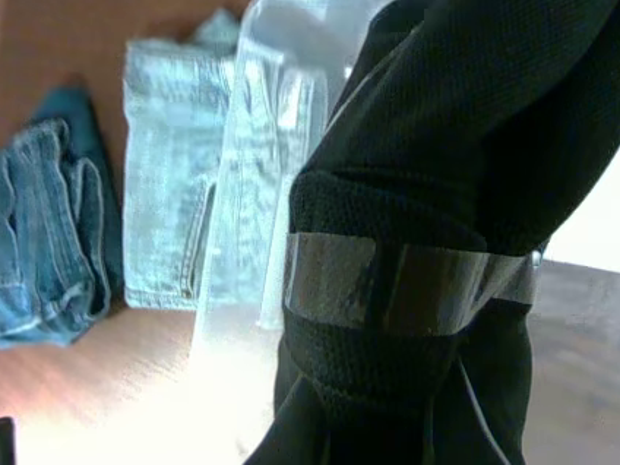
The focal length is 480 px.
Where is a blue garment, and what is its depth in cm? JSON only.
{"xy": [53, 255], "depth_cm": 47.7}
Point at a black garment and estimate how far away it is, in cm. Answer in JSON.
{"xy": [508, 63], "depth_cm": 6.8}
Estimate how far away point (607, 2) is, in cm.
7.0
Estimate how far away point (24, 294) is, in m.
0.515
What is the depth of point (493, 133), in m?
0.076
